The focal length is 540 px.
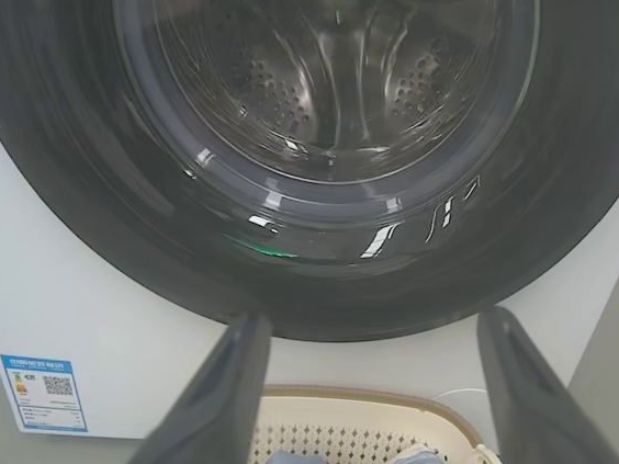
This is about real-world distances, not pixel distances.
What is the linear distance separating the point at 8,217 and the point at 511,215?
0.416 meters

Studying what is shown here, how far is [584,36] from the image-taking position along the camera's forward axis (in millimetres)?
357

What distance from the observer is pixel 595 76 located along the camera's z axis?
14.29 inches

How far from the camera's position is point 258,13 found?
0.439 metres

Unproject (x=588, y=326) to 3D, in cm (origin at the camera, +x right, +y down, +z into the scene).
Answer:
(28.5, 9.7, 51.2)

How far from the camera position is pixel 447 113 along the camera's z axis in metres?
0.460

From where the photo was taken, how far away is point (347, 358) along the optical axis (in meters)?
0.541

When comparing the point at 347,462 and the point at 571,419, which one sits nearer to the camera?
the point at 571,419

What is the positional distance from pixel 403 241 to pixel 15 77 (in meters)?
0.303

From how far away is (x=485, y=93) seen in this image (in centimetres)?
43.7

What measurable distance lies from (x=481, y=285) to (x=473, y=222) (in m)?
0.055

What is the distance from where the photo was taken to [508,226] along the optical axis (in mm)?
422

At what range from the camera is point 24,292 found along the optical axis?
0.521 m

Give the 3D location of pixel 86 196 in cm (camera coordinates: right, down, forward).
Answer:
(-16.7, -2.5, 43.9)

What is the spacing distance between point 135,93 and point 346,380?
13.05 inches

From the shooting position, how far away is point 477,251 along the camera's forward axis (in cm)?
43.3

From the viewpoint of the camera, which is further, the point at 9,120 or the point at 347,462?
the point at 347,462

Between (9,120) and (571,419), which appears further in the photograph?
(9,120)

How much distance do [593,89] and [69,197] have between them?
397 mm

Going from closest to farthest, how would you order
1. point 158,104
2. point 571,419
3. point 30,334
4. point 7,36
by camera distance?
point 571,419
point 7,36
point 158,104
point 30,334

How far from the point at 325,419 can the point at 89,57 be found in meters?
0.385

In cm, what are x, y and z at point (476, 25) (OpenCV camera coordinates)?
(13.2, -16.2, 41.9)

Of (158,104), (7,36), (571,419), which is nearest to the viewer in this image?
(571,419)
